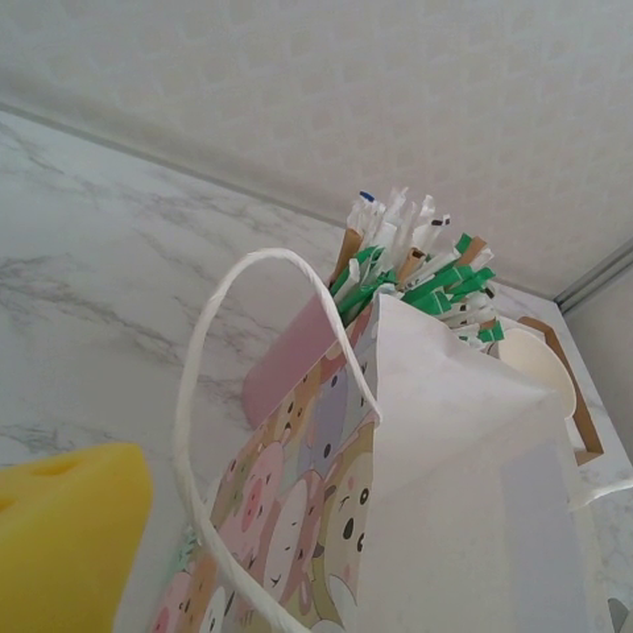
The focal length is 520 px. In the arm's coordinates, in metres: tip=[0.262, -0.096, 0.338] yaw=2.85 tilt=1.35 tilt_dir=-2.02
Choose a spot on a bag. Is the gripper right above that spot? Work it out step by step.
Bag: pixel (470, 530)
Where the gripper would land: below the picture
Offset right in the picture ≈ 0.137 m
Offset up in the picture ≈ 0.068 m
Picture right, in the arm's axes = (cos(yaw), sin(yaw)) = (cos(2.85), sin(2.85)) = (-0.958, 0.287)
Picture up, in the arm's axes = (-sin(yaw), cos(yaw)) = (-0.287, -0.958)
Move = offset right × picture right + offset up × picture up = 0.137 × (-0.958, 0.287) + 0.068 × (-0.287, -0.958) = (-0.151, -0.026) m
Goal = tip + move = (0.262, -0.096) + (-0.151, -0.026) = (0.111, -0.122) m
Length of the move = √((-0.151)² + (-0.026)²) = 0.153 m
Lined up (within 0.02 m)? 0.153 ≥ 0.02, so no
